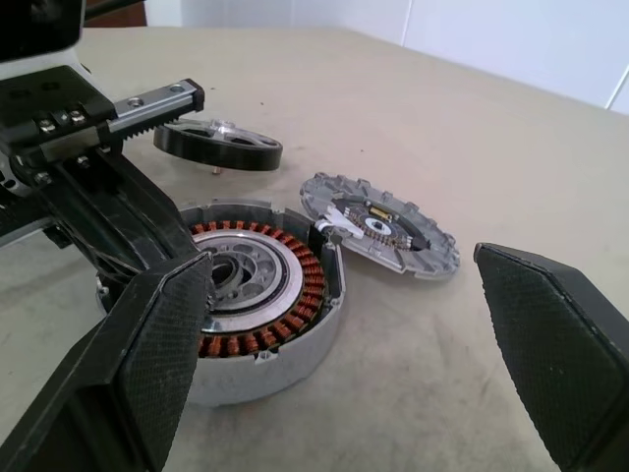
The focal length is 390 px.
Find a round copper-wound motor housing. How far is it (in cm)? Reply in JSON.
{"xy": [250, 363], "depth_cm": 9.8}
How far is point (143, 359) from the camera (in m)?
0.063
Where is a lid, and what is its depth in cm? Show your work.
Pixel: (380, 226)
Edges: (302, 187), (459, 264)
Size in the image = sqrt((459 - 302)**2 + (264 - 187)**2) = 175 px
Actual size ~ 7.5 cm
Distance from the camera = focal length * actual size / size in the image = 390 * 7.5 / 175 = 16.7 cm
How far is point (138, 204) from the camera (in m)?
0.121
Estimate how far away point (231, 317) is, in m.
0.114
